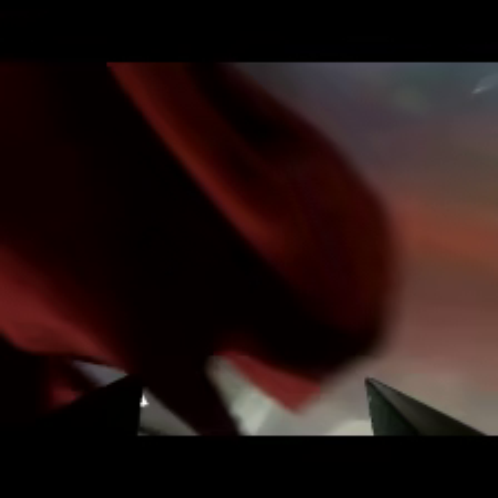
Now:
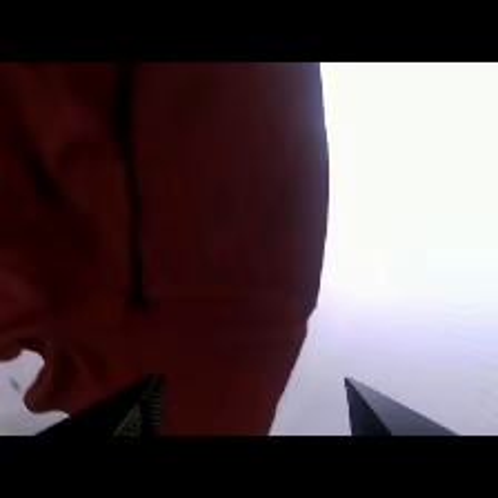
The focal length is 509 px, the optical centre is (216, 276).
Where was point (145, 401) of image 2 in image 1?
on the gripper
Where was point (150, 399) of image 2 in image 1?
on the gripper
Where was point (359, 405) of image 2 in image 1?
on the gripper
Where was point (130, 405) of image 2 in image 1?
on the gripper
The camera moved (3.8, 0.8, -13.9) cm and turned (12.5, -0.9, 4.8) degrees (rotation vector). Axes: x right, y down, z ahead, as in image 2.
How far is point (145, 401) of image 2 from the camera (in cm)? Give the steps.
Same point in image 1: it moves with the camera, so can't triangulate
Depth by eye ≈ 14.4 cm
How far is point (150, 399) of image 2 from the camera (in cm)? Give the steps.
Same point in image 1: it moves with the camera, so can't triangulate
Depth by eye ≈ 14.8 cm
